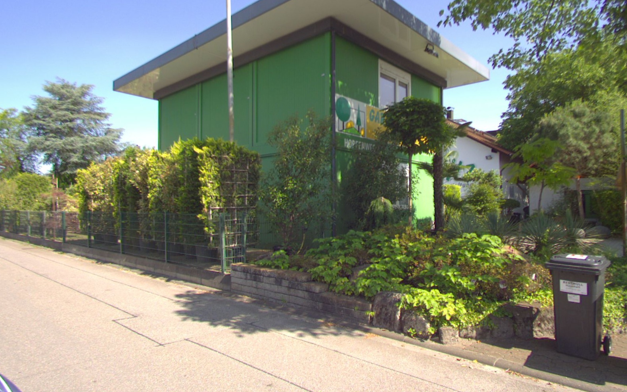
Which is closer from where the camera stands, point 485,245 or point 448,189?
point 485,245

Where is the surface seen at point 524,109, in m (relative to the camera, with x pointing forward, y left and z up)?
(29.18, -15.84, 6.32)

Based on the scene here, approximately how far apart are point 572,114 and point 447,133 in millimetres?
10411

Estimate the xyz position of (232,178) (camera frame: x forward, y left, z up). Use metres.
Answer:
(8.02, 1.62, 0.35)

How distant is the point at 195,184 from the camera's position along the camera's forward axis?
838 centimetres

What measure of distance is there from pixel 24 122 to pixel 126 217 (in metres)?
52.3

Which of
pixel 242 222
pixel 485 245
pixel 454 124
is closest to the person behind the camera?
pixel 485 245

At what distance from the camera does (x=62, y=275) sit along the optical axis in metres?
9.02

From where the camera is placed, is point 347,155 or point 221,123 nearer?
point 347,155

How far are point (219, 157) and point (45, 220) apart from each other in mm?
11602

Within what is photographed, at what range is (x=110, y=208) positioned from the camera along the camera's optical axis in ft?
37.1

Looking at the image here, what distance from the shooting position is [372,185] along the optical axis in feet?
30.3

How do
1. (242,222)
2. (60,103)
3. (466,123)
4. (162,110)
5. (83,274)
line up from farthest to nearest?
(60,103), (162,110), (466,123), (83,274), (242,222)

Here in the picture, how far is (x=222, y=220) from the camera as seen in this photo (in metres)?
7.25

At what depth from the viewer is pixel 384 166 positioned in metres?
9.31

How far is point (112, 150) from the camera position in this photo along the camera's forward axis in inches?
2176

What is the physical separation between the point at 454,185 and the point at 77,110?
52826 mm

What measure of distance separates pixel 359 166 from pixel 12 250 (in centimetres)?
1368

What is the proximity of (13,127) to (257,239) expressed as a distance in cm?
6099

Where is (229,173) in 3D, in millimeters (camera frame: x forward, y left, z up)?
(7862, 1645, 439)

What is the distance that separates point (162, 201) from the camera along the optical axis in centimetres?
944

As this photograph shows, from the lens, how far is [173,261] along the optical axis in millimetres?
8817

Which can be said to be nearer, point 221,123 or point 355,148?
point 355,148
